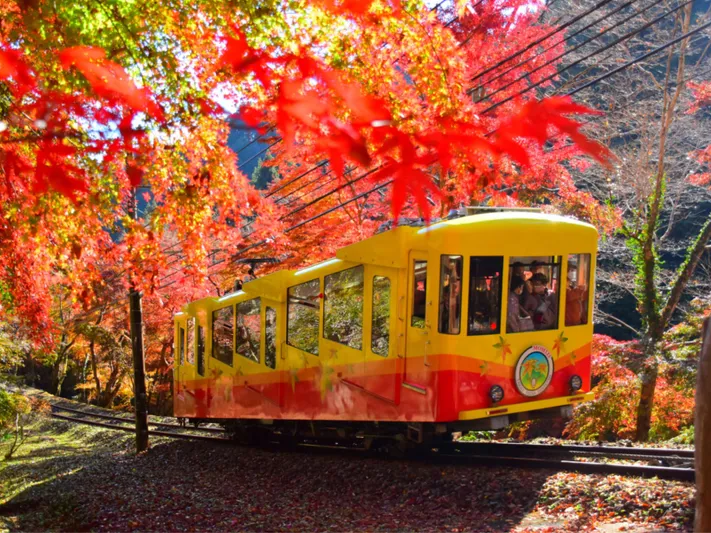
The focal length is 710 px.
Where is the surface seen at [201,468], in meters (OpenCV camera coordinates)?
(-2.76, 3.62, 12.59)

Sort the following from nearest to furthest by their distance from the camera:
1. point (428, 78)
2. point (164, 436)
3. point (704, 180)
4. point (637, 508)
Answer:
point (637, 508) < point (428, 78) < point (704, 180) < point (164, 436)

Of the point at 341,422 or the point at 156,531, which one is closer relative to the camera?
the point at 156,531

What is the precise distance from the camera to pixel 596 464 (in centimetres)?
769

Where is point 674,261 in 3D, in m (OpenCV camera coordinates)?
(10.69, -0.17, 23.83)

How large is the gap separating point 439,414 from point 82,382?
1462 inches

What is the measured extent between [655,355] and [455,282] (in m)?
6.58

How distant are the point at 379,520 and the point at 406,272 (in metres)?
2.88

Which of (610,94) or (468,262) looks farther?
(610,94)

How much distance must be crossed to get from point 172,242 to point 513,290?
2212cm

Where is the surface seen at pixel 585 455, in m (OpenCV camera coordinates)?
(2.85, 2.34, 8.80)

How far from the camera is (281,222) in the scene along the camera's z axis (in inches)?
676

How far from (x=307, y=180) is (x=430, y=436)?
35.1ft

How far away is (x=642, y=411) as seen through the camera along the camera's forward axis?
1357 cm

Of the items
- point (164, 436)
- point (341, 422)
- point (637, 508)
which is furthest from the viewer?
point (164, 436)

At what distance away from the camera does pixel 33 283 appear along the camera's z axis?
10.0m

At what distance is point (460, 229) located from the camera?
8169 mm

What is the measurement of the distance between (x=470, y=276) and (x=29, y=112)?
548cm

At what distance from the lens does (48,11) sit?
22.0 ft

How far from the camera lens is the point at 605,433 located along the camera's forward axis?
15.9 m

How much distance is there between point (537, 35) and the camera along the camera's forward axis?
14053 millimetres

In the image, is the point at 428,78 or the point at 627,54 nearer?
the point at 428,78

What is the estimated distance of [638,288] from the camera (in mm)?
15934
